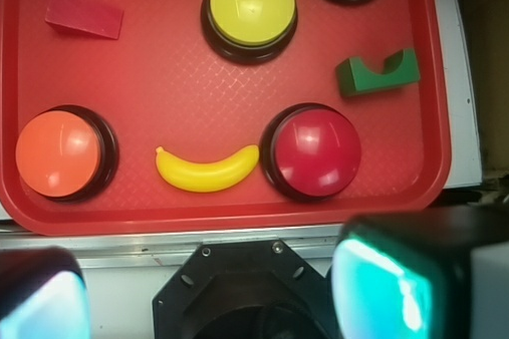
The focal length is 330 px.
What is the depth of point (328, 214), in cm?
27.9
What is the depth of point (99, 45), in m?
0.30
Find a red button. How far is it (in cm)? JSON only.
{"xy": [315, 150], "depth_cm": 26.0}
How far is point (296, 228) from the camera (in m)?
0.29
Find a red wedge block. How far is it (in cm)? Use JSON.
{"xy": [85, 18], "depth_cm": 29.2}
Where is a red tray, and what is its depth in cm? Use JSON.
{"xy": [171, 75], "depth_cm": 29.9}
